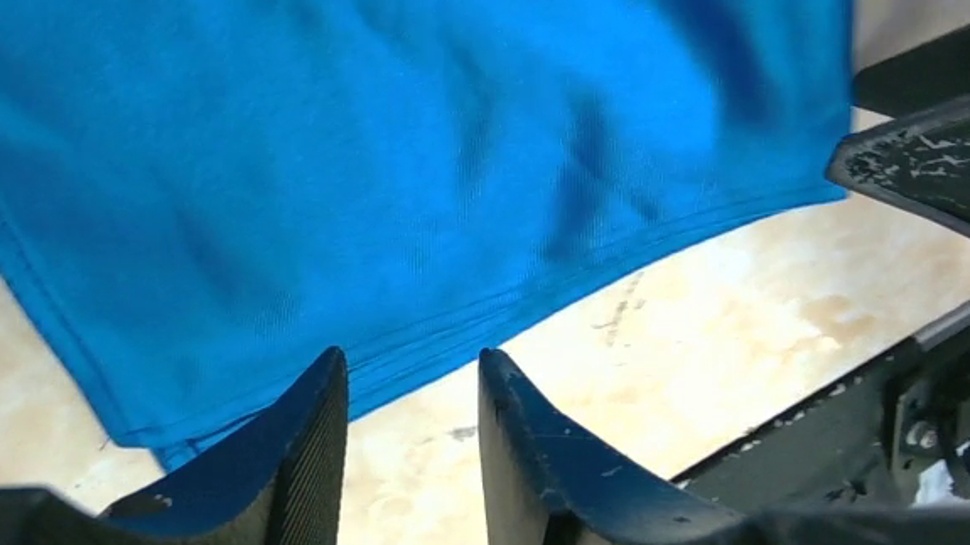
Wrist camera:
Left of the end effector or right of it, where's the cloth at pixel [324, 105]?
left
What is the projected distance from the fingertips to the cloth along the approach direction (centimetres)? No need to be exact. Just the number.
7
